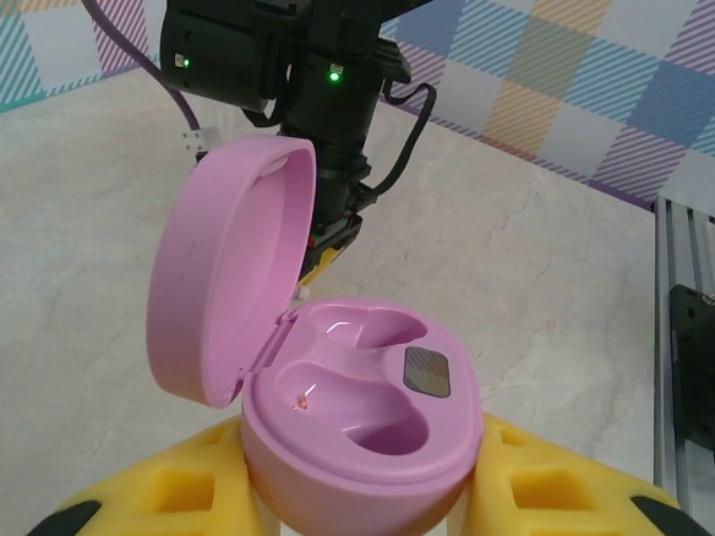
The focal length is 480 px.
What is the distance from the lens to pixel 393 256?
0.466 meters

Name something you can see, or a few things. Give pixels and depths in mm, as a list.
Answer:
- lilac-pink charging case [364,461]: 61 mm

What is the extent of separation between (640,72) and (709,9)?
8.8 cm

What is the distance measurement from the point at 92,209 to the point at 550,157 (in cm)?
60.7

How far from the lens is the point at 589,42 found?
61.1cm

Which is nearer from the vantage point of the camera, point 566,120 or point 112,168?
point 112,168

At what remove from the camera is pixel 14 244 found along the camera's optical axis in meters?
0.387

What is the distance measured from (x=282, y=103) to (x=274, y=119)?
0.045 ft

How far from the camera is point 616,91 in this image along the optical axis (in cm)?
62.8

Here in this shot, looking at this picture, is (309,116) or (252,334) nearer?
(252,334)

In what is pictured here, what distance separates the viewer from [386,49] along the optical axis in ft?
0.902

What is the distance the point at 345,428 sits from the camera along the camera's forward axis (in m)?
0.074

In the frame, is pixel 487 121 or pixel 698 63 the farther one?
pixel 487 121

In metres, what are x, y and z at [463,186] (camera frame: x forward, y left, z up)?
(0.588, -0.130, 0.100)

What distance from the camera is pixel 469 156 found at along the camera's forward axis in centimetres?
64.9

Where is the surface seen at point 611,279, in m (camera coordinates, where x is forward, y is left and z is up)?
(0.507, -0.270, -0.012)

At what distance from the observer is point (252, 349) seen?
0.086 meters

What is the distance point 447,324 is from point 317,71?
0.780 feet
